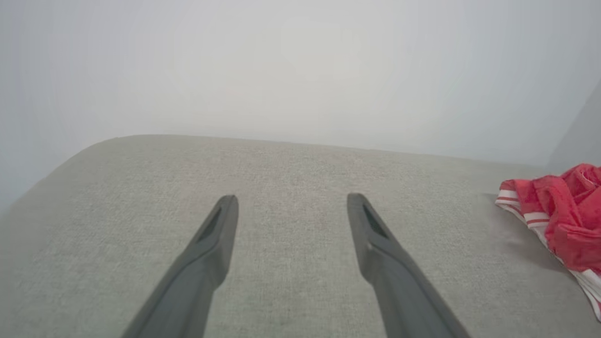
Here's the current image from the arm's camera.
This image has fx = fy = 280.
- the spot at (x=498, y=48) camera depth: 568mm.
- camera-to-spot at (x=513, y=148) distance: 698mm.
- how much farther the spot at (x=437, y=160) is than the spot at (x=552, y=283): 207mm.
- lens-to-spot at (x=440, y=226) distance: 293mm.
- nearer of the spot at (x=446, y=219) and the spot at (x=345, y=76): The spot at (x=446, y=219).
- est. distance the spot at (x=437, y=160) to the spot at (x=345, y=76): 261mm.
